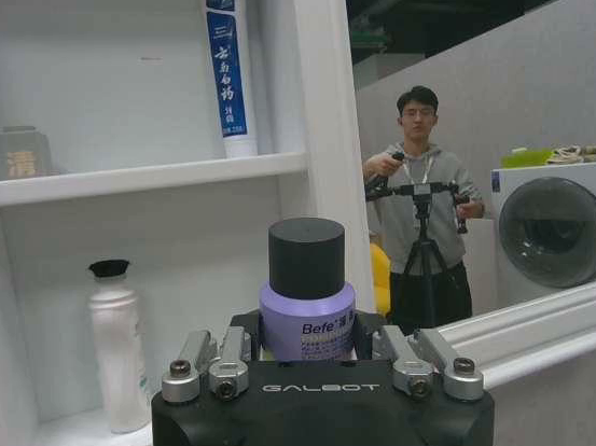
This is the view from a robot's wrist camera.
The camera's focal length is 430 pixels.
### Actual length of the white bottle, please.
About 14.5 cm

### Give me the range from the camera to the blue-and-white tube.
About 40.0 cm

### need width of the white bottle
About 3.6 cm

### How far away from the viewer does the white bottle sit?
About 34.5 cm

